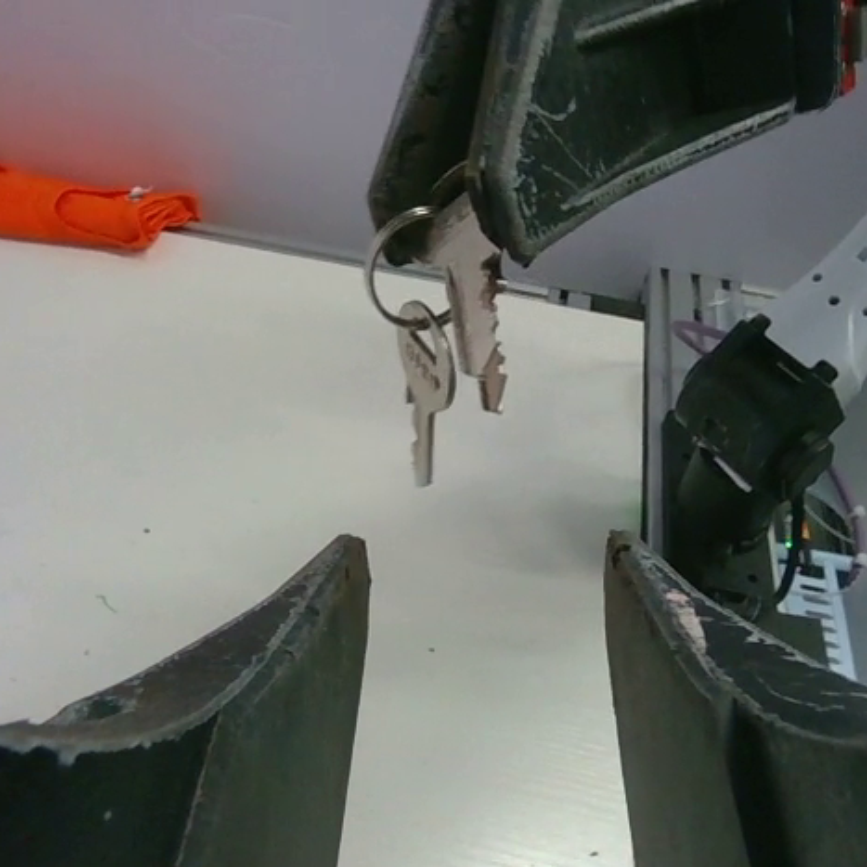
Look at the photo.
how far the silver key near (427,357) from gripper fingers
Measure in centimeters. About 4 cm
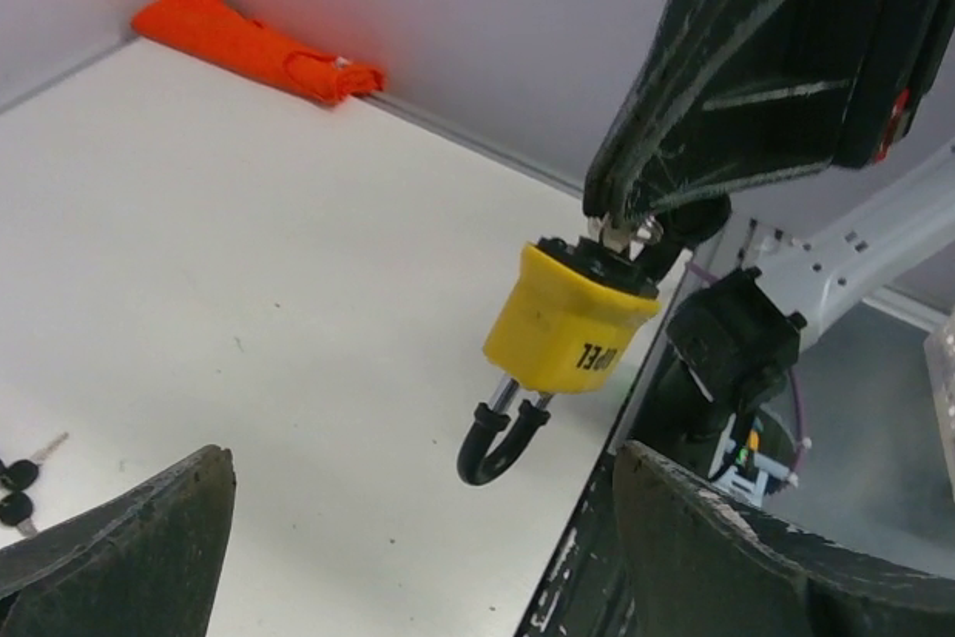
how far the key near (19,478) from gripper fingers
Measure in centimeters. About 44 cm
